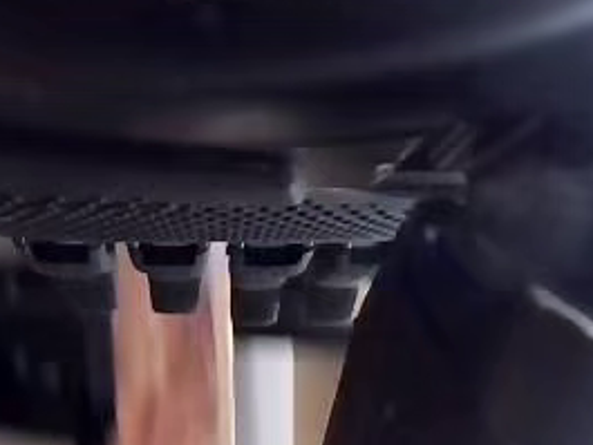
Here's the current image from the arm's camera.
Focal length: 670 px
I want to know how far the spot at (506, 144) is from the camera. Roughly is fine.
2 in
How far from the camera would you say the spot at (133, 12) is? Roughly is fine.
2 in
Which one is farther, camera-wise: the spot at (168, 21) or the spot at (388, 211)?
the spot at (388, 211)
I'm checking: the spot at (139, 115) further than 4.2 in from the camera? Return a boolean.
false
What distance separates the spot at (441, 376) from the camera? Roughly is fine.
2 in
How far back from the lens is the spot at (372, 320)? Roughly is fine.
3 in
